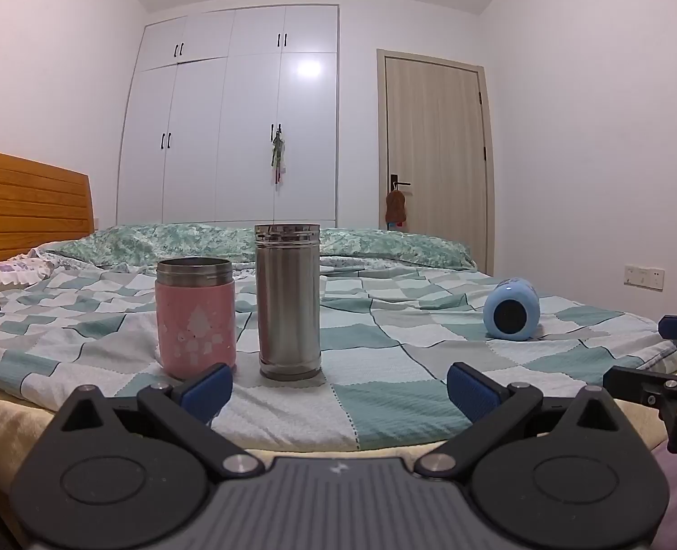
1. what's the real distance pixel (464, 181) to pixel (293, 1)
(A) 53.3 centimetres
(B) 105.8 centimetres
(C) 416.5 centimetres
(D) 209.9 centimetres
(D) 209.9 centimetres
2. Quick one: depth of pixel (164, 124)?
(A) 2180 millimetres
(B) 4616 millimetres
(A) 2180 millimetres
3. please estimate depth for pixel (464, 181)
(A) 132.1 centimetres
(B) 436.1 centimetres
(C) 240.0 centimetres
(C) 240.0 centimetres
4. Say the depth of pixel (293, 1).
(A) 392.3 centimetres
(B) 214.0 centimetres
(B) 214.0 centimetres
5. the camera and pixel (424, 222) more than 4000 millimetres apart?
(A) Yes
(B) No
(B) No
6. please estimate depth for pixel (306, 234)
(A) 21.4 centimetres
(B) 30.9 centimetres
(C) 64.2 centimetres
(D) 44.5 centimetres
(B) 30.9 centimetres
